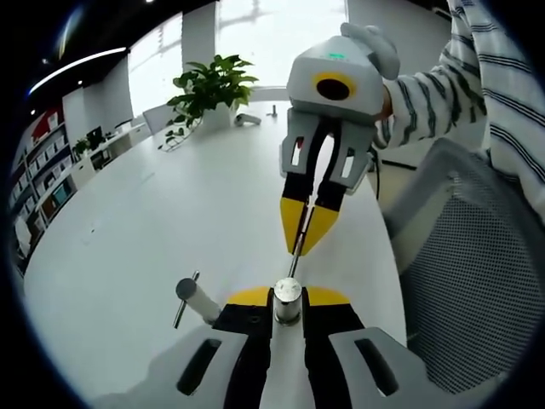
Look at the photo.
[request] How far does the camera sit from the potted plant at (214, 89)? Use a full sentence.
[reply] The distance from the camera to the potted plant at (214, 89) is 60.1 centimetres.
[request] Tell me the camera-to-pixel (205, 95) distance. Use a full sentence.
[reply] Measured from the camera, pixel (205, 95) is 60.0 centimetres away.
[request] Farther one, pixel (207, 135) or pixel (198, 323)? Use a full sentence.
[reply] Between pixel (198, 323) and pixel (207, 135), the one that lies farther from the camera is pixel (207, 135).
